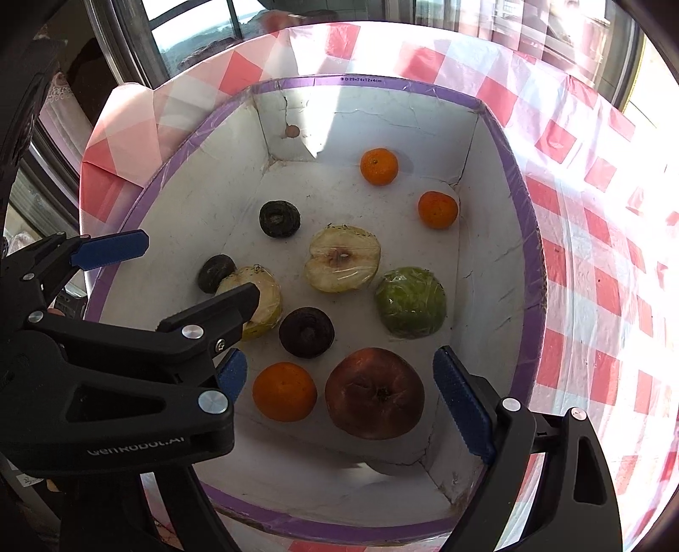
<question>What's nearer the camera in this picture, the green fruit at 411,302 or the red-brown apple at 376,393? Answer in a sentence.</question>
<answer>In the depth comparison of the green fruit at 411,302 and the red-brown apple at 376,393, the closer one is the red-brown apple.</answer>
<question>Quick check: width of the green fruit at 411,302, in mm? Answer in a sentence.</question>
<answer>The span of the green fruit at 411,302 from edge to edge is 55 millimeters.</answer>
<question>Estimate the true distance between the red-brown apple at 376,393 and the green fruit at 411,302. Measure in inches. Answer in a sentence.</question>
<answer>The direct distance between the red-brown apple at 376,393 and the green fruit at 411,302 works out to 2.9 inches.</answer>
